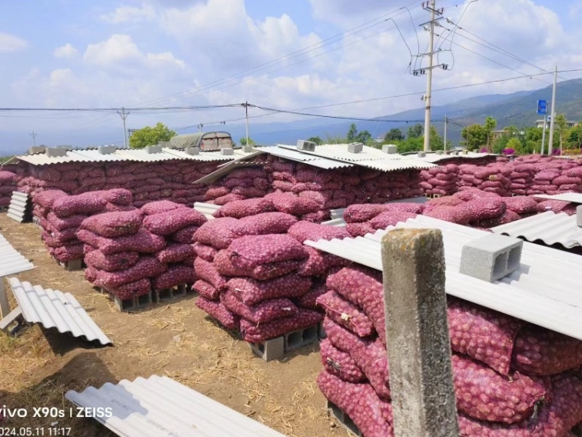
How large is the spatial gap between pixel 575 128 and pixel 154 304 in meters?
49.5

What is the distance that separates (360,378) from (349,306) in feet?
1.99

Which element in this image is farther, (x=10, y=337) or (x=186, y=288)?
(x=186, y=288)

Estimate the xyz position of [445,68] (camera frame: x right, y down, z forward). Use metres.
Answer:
(10.08, -9.76, 25.56)

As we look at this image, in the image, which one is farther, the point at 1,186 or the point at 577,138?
the point at 577,138

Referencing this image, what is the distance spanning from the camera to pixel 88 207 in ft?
26.5

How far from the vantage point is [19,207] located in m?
13.8

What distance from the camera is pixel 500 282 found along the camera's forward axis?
9.51 ft

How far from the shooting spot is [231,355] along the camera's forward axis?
16.3 ft

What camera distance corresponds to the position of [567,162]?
650 inches

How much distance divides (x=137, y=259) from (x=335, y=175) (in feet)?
17.0

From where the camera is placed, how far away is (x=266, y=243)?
4.75 metres

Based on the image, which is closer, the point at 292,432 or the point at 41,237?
the point at 292,432

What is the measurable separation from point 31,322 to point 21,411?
170cm

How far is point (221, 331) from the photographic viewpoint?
18.3 feet

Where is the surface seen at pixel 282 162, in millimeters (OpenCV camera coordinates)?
(-230, -1492, 10421)

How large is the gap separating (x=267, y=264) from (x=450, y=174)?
13.3 meters

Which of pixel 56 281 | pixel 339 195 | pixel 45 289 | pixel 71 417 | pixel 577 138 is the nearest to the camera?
pixel 71 417

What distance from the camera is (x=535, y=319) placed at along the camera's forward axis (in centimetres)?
217

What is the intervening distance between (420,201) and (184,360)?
8.47m

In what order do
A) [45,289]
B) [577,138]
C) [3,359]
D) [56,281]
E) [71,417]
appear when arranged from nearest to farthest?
[71,417]
[3,359]
[45,289]
[56,281]
[577,138]

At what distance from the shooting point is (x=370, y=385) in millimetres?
3287

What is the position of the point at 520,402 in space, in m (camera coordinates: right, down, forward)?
(1.36, 1.09, 2.31)
